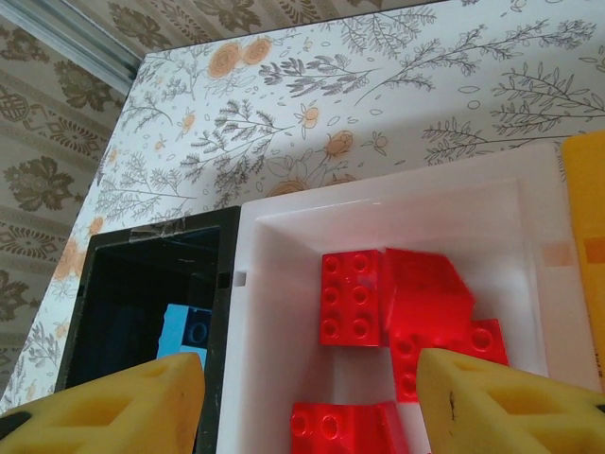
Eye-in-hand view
Can u tell how long the red lego at (350, 273) is
I need it in centimeters.
about 4.7 cm

Measure the red lego at (350, 273) to the white bin at (490, 212), straight line. I need it in centimeters.
about 7.8 cm

What's the red lego at (350, 273)'s width? I need it in centimeters.
about 2.9 cm

Estimate depth: the red lego at (350, 273). I need it in centimeters.
about 19.2 cm

